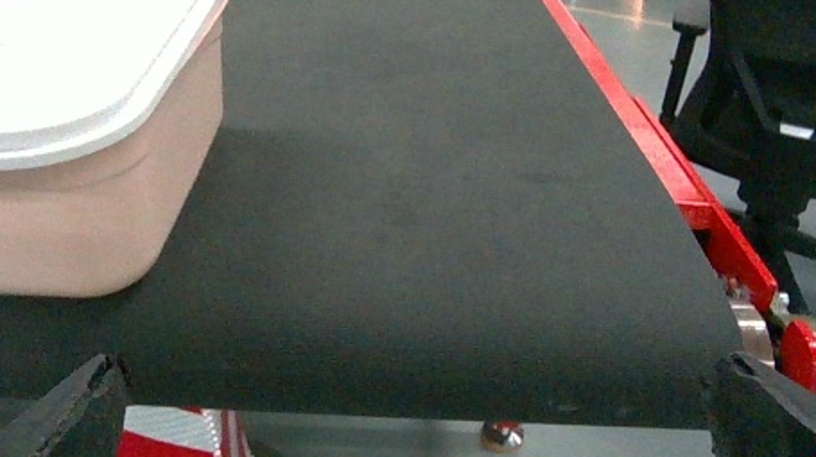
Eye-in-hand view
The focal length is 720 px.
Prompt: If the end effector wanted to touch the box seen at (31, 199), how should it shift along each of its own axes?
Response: left: 7.6 inches / down: 5.0 inches / forward: 10.9 inches

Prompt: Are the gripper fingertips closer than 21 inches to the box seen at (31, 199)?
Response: yes

